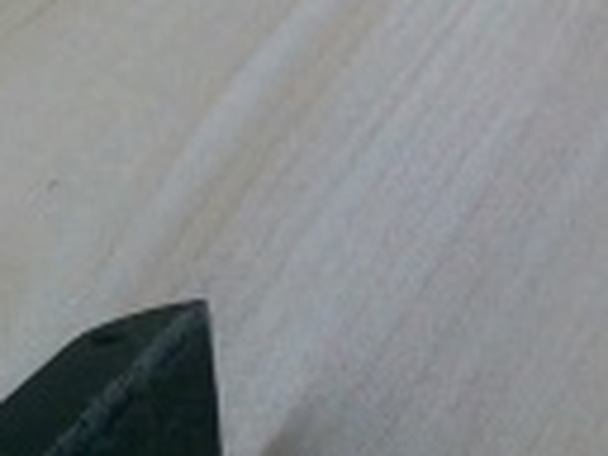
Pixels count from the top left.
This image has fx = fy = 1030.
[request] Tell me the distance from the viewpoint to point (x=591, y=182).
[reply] Estimated at 119 millimetres.
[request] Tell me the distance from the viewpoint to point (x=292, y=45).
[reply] Estimated at 137 millimetres.
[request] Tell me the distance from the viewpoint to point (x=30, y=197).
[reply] Estimated at 133 millimetres.
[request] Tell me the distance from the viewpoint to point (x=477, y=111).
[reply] Estimated at 126 millimetres.
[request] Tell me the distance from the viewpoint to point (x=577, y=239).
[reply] Estimated at 115 millimetres.
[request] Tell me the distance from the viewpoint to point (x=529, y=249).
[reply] Estimated at 116 millimetres.
